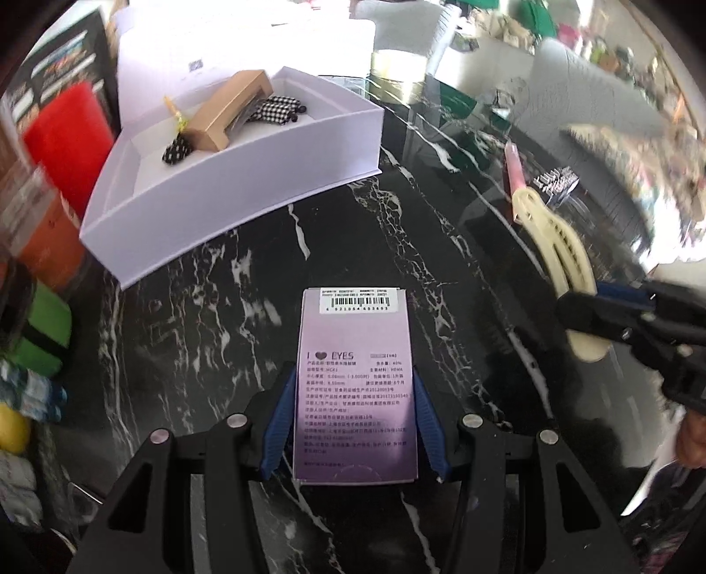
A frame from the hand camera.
Comparing how far the spot at pixel column 547, row 124 and the spot at pixel column 147, row 390 are from the camera, the farther is the spot at pixel column 547, row 124.
Straight-line distance, the spot at pixel column 147, row 390 to the spot at pixel column 322, row 169: 18.3cm.
The spot at pixel column 322, row 169 has a depth from the camera of 17.4cm.
Between the spot at pixel column 166, row 115 and the spot at pixel column 463, row 299, the one that comes first in depth is the spot at pixel column 463, row 299.
Checking the spot at pixel column 224, row 343 against the spot at pixel column 287, row 471, the farther from the camera turns out to be the spot at pixel column 224, row 343.
